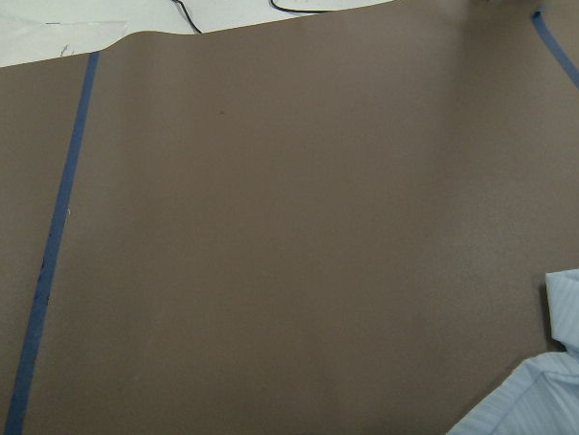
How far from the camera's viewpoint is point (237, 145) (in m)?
0.334

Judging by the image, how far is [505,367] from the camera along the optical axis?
0.738 ft

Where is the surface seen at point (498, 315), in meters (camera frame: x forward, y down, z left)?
(0.241, 0.053, -0.113)

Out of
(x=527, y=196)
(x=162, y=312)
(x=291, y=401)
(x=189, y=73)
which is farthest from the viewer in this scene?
(x=189, y=73)

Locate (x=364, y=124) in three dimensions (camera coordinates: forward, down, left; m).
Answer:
(0.335, -0.070, -0.056)

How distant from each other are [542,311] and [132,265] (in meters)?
0.240

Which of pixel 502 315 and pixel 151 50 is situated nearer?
pixel 502 315

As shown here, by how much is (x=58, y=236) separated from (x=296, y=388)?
0.191 m

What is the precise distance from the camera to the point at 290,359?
0.779ft

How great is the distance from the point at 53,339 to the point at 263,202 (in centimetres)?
15.2

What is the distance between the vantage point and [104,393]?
9.30 inches

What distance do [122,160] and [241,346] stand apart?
17.8cm

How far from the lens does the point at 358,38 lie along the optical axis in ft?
1.301

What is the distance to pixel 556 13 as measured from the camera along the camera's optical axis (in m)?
0.391

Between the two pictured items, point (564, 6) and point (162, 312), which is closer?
point (162, 312)

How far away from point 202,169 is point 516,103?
9.34 inches

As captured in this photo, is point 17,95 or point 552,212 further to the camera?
point 17,95

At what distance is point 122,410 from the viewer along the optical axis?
23.0 centimetres

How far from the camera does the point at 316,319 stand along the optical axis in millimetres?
249

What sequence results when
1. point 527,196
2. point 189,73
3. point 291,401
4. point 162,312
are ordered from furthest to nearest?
point 189,73 → point 527,196 → point 162,312 → point 291,401

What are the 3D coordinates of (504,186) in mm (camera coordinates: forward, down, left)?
(290, -20, -140)

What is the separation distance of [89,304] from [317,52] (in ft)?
0.899

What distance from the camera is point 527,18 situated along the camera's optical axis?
0.390 meters
